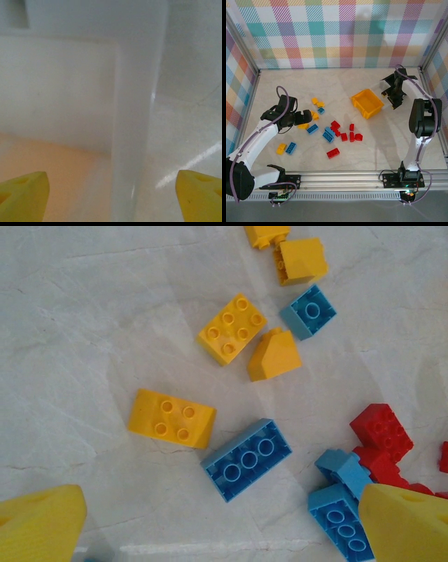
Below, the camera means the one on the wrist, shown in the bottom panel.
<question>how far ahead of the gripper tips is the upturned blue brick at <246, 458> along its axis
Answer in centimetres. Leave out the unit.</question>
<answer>10</answer>
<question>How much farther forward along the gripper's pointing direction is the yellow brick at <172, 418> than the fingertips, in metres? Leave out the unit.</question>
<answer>0.10</answer>
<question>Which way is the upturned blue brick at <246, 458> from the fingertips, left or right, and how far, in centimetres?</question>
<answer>right 2</answer>
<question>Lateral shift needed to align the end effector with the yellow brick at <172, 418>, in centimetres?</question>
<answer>left 3</answer>
